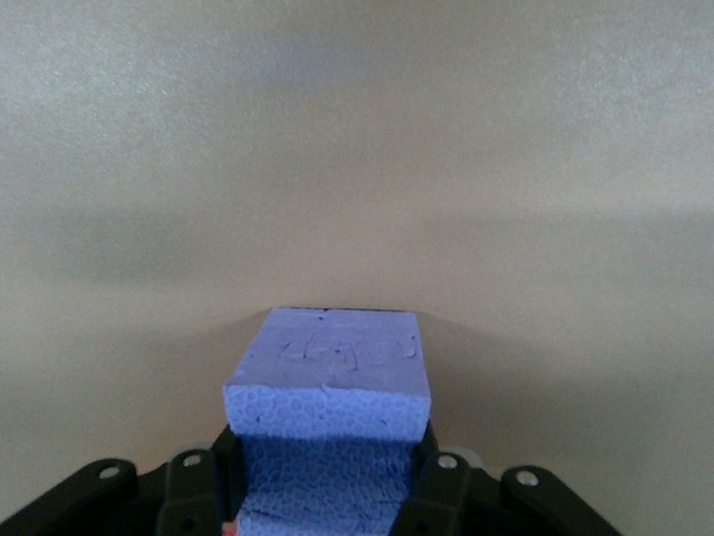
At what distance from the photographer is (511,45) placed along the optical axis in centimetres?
15.0

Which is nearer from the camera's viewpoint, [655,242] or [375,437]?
[375,437]

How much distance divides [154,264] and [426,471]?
13.2 centimetres

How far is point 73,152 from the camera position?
0.165 metres

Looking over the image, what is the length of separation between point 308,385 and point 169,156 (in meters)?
0.106

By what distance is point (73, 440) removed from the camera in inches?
7.84

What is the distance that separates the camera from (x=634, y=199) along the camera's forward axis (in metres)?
0.162

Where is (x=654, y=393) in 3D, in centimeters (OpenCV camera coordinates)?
(12.5, 5.1, 18.2)

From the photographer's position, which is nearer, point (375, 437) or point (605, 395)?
point (375, 437)

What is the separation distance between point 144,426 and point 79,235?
8.9 cm

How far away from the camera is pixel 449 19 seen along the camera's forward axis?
149 mm

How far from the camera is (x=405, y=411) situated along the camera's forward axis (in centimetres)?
11.9

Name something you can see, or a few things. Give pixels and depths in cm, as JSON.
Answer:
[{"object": "blue-looking block", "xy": [329, 385], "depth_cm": 11.9}]

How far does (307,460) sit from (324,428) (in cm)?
1.3

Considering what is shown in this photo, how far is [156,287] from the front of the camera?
0.178 m

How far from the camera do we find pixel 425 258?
17.1cm

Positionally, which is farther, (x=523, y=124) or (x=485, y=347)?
(x=485, y=347)

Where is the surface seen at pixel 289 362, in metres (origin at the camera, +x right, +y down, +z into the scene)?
(-0.022, 0.027, 0.132)
